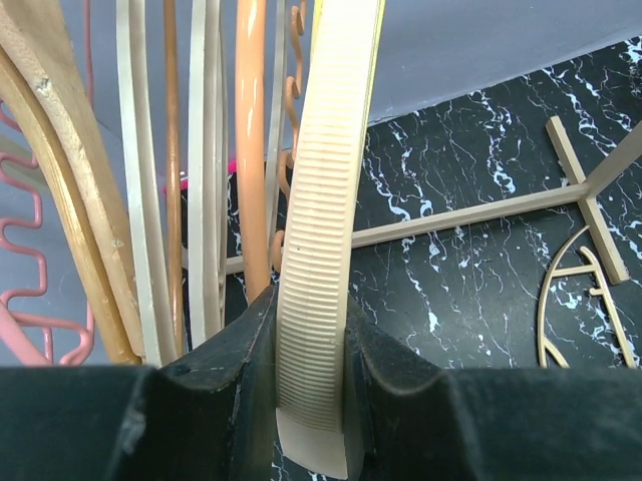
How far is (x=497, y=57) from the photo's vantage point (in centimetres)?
64.0

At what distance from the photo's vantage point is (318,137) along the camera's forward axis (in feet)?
0.32

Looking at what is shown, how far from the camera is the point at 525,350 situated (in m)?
0.54

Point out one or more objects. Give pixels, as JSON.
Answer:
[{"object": "pale ribbed hanger", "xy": [322, 229]}]

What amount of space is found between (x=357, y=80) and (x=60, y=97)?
15.9 cm

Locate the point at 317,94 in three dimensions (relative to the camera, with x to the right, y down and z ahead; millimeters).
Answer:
(1, -37, 97)

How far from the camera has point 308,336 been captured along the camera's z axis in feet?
0.32

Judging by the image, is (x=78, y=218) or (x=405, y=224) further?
(x=405, y=224)

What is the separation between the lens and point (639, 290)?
53.2cm

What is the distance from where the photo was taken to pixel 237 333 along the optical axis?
96mm

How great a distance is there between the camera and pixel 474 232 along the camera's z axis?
604 millimetres

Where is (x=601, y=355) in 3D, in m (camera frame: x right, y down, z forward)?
(0.383, 0.149, 0.517)

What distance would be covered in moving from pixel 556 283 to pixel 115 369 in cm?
63.8

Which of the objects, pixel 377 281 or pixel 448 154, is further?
pixel 448 154

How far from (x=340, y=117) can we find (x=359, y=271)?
53.5 cm

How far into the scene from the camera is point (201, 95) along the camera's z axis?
156 millimetres

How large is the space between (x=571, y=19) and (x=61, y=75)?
71.9 cm

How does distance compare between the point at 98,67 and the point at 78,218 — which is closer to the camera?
the point at 78,218
